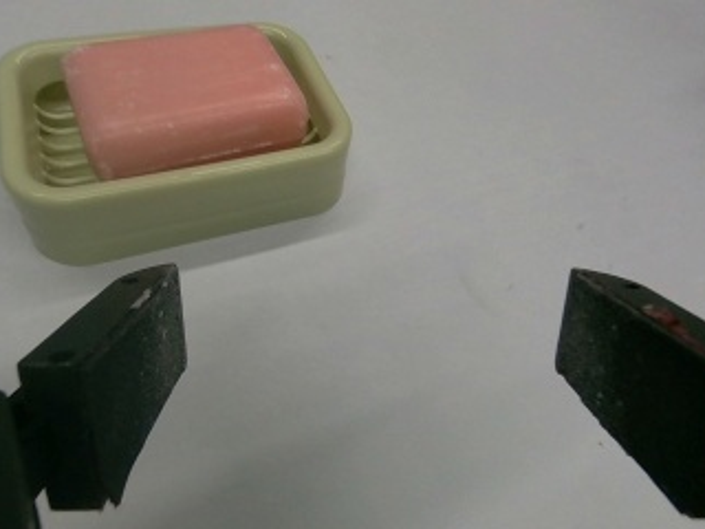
If every pixel's x were replaced by width minus x, which side would the pink soap bar land on, left or right?
1: right 2: left
1

Suppose the pink soap bar gets nudged to the right in the picture; would it end up more centred?
1: no 2: yes
2

